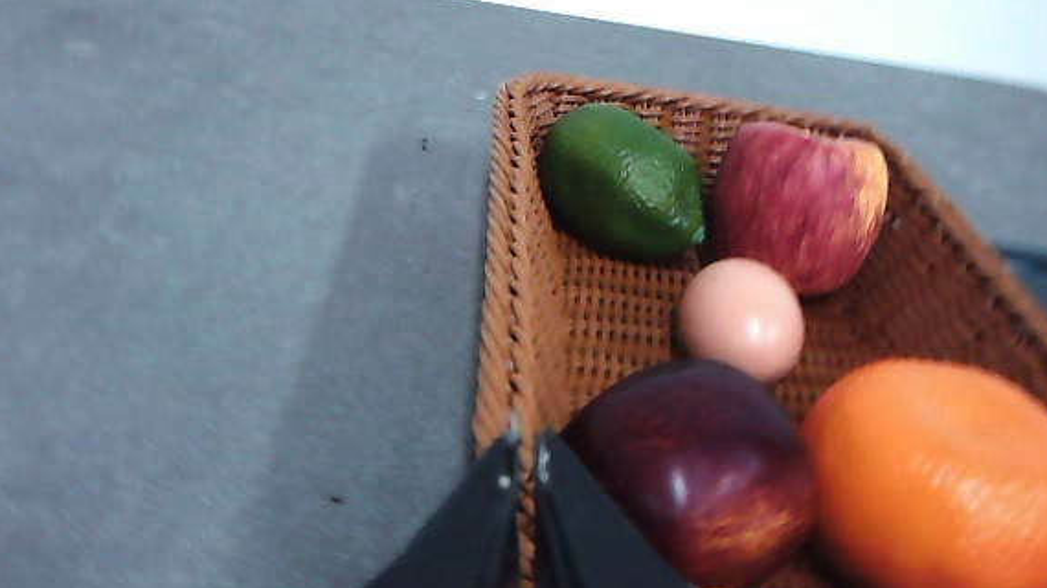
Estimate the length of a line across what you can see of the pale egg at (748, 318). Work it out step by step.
True span: about 4.5 cm
Opposite edges: (684, 296), (804, 337)
Span in pixels = sqrt((804 - 684)^2 + (337 - 296)^2) = 127 px
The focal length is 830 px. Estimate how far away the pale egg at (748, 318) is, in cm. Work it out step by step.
Depth = focal length * true span / span in pixels = 830 * 4.5 / 127 = 29.4 cm
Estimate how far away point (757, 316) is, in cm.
29.4
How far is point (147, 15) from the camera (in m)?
0.551
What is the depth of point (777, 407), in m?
0.223
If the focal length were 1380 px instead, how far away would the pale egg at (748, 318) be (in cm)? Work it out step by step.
Depth = focal length * true span / span in pixels = 1380 * 4.5 / 127 = 48.9 cm
